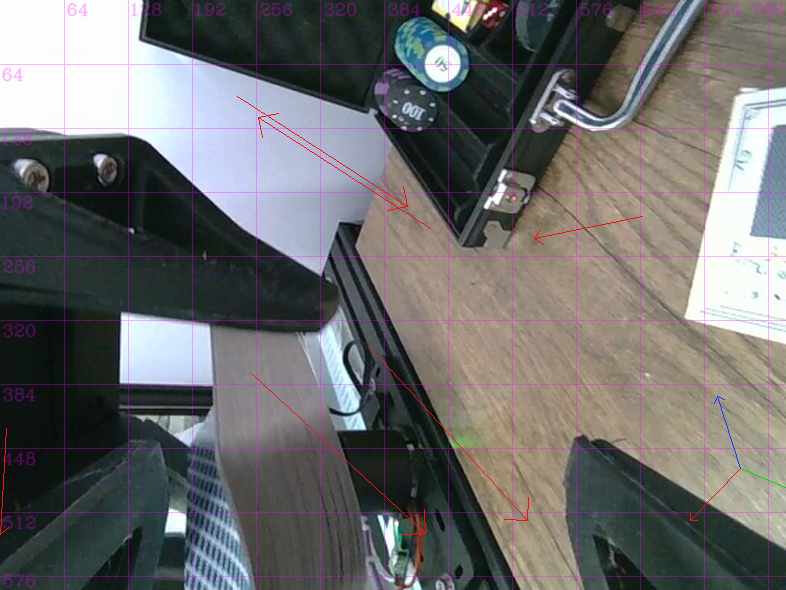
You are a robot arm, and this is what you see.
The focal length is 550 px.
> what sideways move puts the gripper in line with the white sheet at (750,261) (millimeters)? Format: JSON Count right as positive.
{"right_mm": 140}
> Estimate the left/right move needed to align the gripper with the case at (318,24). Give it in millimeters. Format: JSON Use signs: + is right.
{"right_mm": -40}
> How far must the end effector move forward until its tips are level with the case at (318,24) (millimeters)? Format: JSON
{"result_mm": 436}
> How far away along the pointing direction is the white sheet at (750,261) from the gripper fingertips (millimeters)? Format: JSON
{"result_mm": 110}
